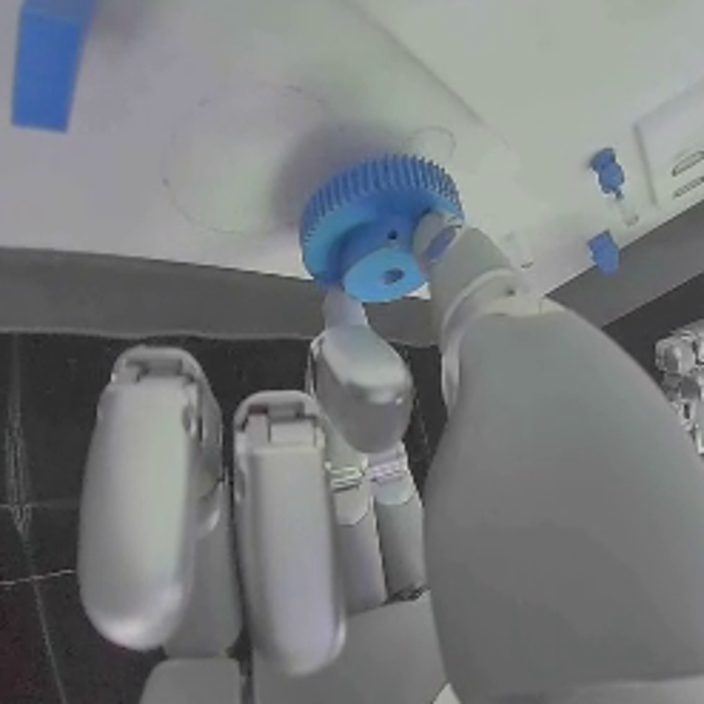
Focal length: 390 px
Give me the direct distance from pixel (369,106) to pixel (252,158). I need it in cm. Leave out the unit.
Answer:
4.1
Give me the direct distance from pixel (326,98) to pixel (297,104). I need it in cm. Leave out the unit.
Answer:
0.9
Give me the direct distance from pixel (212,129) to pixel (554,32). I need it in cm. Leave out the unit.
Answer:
10.4
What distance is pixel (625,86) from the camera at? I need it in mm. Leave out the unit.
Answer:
115
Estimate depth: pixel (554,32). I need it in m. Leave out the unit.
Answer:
0.088
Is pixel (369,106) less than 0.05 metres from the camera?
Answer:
No
